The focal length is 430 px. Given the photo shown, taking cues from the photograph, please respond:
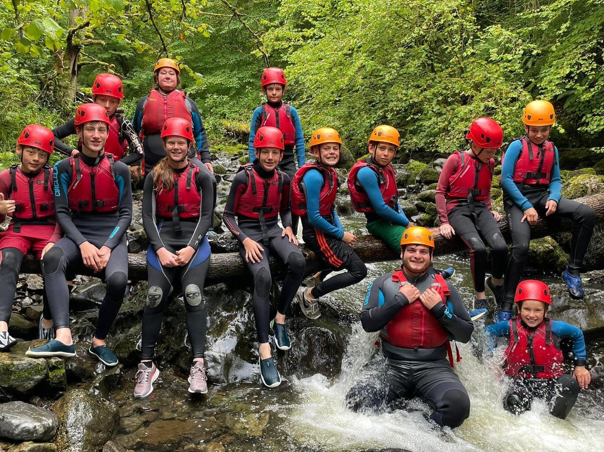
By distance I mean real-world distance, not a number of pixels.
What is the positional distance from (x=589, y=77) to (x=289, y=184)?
29.9 feet

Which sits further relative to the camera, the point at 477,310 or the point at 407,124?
the point at 407,124

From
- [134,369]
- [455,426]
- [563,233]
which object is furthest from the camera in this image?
[563,233]

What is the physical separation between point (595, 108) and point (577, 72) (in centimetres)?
103

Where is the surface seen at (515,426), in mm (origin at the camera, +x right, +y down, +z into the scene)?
(2144, 2010, 4363)

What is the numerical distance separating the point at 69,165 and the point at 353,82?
1250cm

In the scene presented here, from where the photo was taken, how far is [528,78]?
42.0 feet

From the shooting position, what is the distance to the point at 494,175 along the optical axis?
13684 millimetres

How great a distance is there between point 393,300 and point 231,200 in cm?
225

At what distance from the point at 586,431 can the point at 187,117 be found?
19.0 feet

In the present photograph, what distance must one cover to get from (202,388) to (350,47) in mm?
13322

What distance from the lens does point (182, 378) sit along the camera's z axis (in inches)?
191

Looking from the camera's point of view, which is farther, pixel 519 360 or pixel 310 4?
pixel 310 4

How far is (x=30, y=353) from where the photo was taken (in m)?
3.93

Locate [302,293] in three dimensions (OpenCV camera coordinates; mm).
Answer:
(9, 946, 6004)

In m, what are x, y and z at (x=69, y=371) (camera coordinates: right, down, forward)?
(-2.40, 1.50, 4.34)

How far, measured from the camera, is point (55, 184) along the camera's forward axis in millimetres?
4544

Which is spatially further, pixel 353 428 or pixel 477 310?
pixel 477 310

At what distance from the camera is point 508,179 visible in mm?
5705

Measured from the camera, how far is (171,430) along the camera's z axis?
391 cm

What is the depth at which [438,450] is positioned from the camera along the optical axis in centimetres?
383

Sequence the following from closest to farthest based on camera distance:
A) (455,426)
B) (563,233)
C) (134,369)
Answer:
1. (455,426)
2. (134,369)
3. (563,233)

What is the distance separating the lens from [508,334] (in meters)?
4.86
